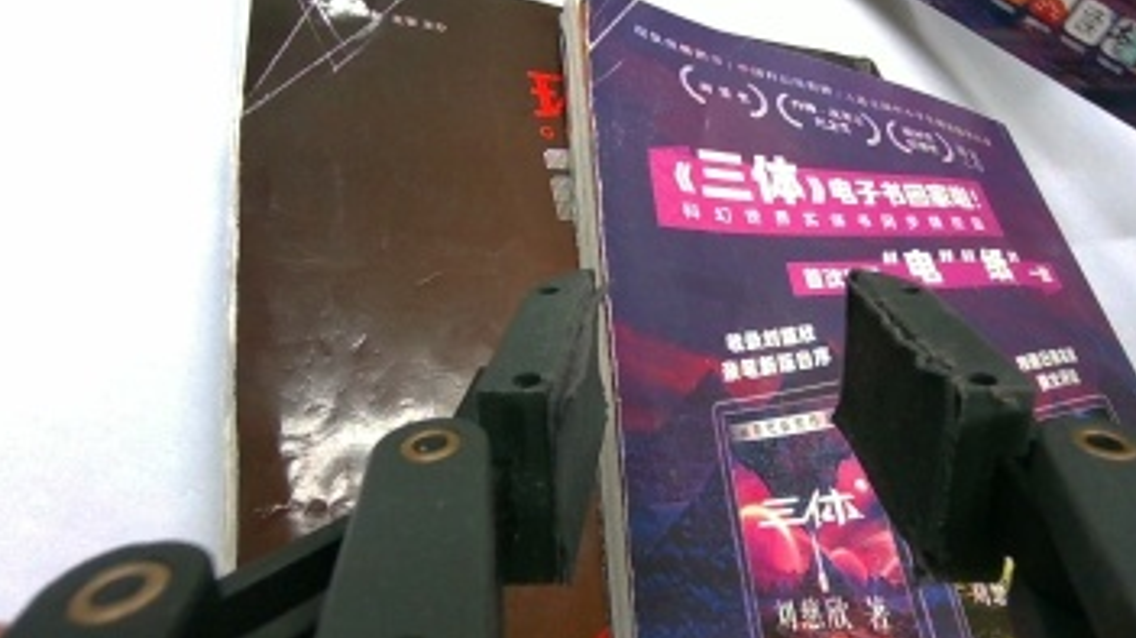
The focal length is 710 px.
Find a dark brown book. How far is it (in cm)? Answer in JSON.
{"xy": [383, 212], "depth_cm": 15.0}
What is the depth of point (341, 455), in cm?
12.1
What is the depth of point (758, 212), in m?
0.185
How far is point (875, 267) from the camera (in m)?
0.195
